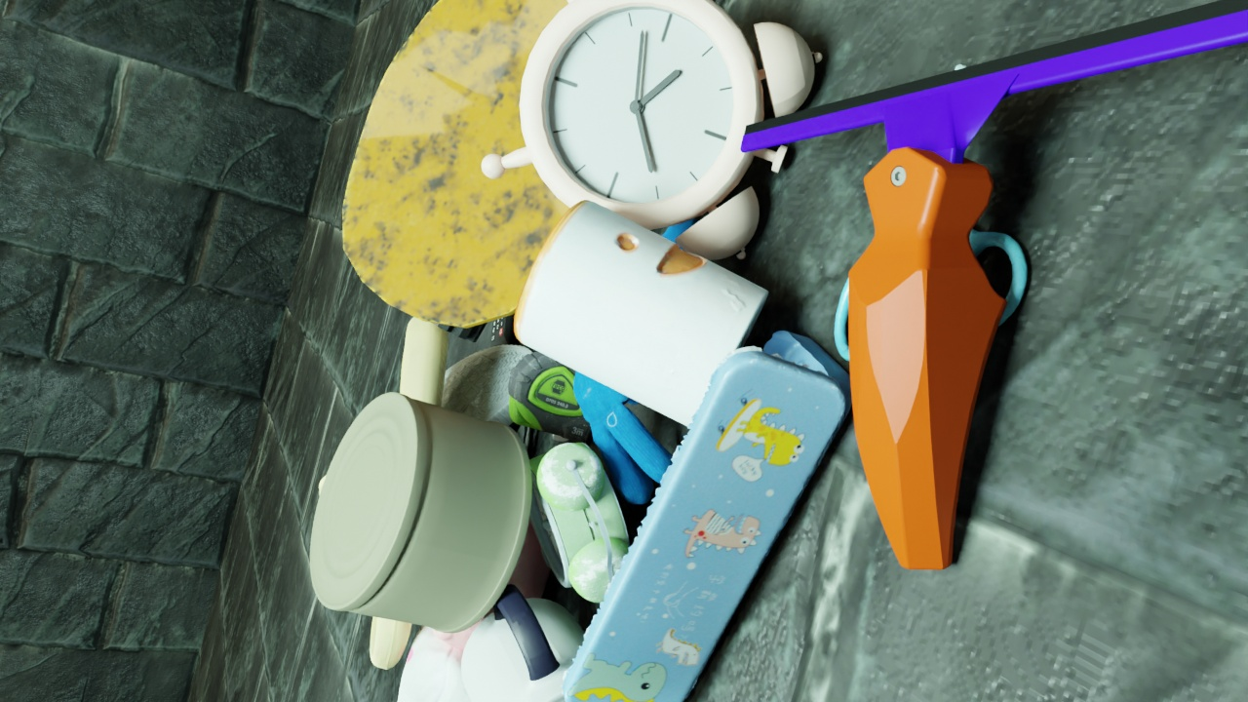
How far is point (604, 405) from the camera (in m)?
0.51
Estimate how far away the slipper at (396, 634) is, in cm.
64.7
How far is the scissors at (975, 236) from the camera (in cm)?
37.4
